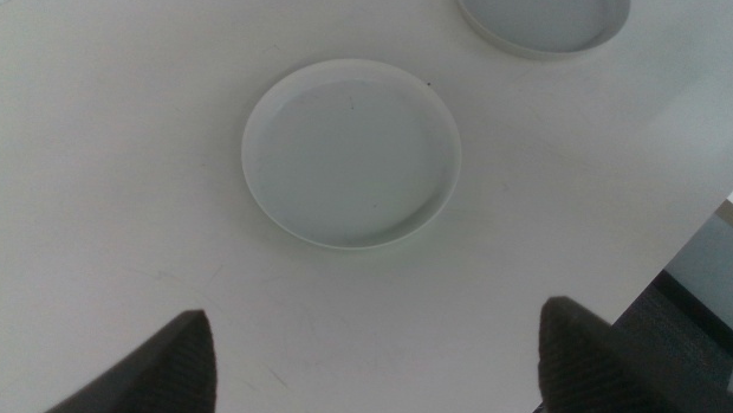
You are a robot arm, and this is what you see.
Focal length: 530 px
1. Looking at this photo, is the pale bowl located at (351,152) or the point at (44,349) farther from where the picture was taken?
Farther: the pale bowl located at (351,152)
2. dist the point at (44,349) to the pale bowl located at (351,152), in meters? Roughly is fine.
Straight line: 0.28 meters.
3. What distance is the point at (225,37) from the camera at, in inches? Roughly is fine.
It's about 21 inches away.
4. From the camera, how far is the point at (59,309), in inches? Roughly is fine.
The point at (59,309) sits about 16 inches away.
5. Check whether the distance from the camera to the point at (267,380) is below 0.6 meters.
yes
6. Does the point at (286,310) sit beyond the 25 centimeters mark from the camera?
yes
